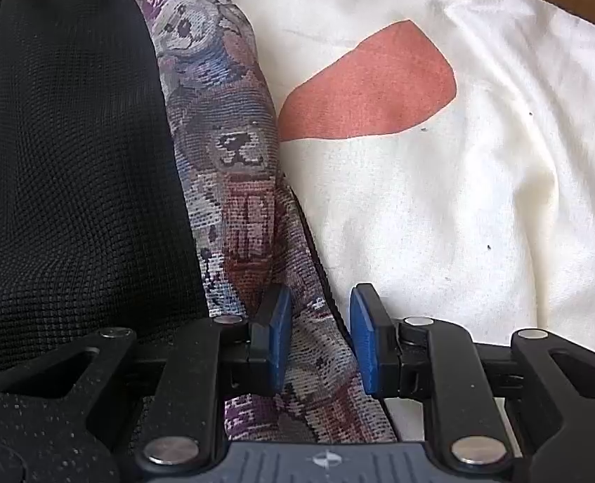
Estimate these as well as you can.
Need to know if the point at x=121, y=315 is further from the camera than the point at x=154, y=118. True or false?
false
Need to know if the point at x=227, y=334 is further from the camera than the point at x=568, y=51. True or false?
false
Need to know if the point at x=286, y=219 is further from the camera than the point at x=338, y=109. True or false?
false
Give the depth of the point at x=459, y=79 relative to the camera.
191 mm
